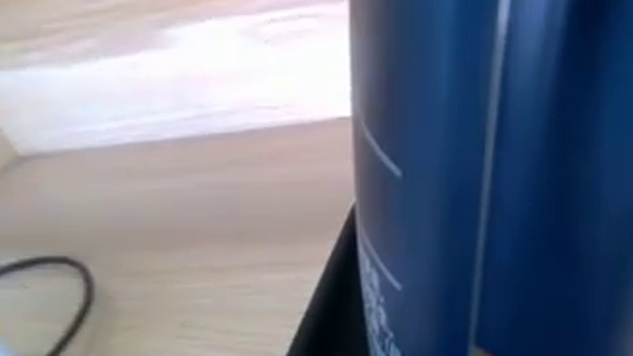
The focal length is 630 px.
Is the point at x=47, y=137 farther from the camera than the point at x=287, y=204?
[a] No [b] Yes
Answer: [b]
